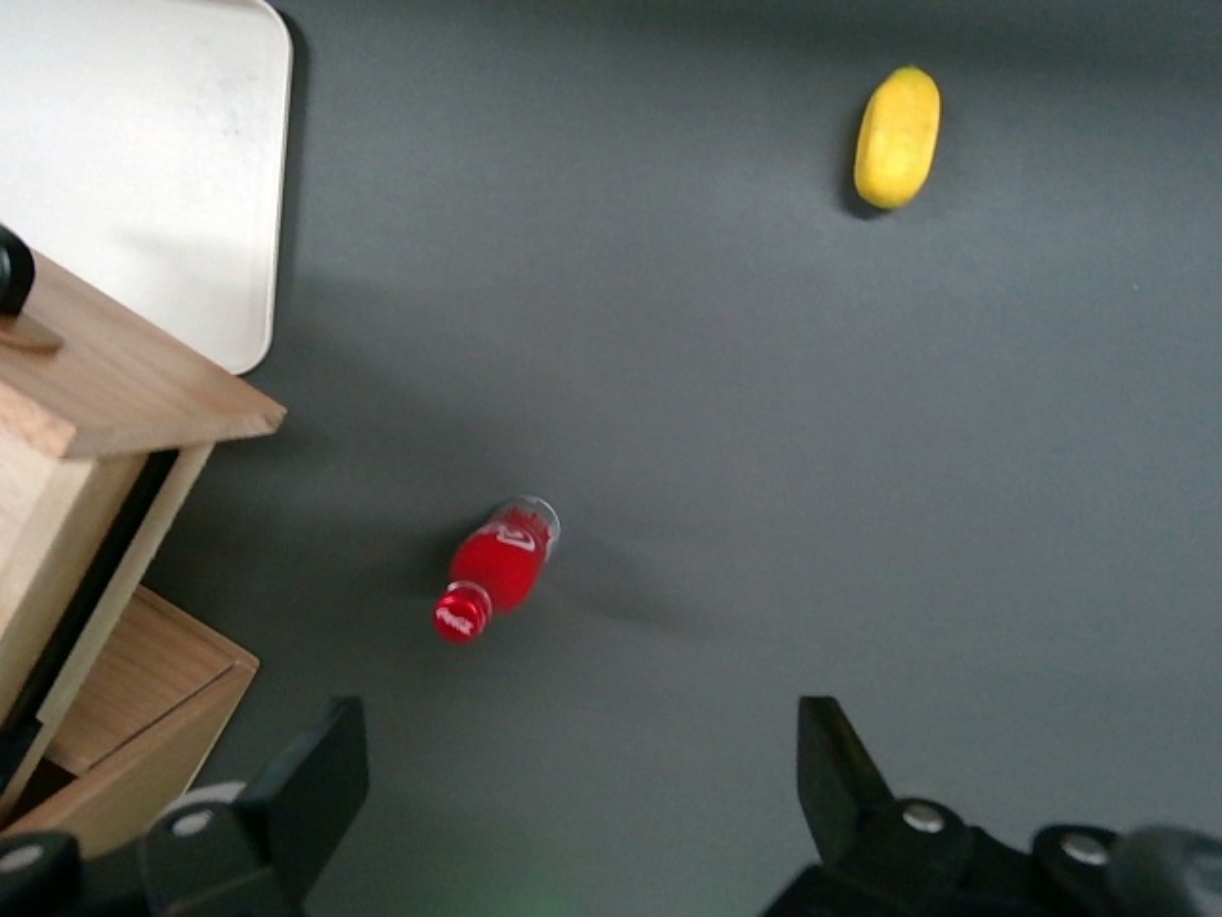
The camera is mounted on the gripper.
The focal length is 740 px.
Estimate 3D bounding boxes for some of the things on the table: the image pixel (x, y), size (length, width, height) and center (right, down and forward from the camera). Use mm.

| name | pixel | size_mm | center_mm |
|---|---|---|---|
| red Coca-Cola bottle | [499, 564] | [50, 40, 183] | [-69, 63, 487] |

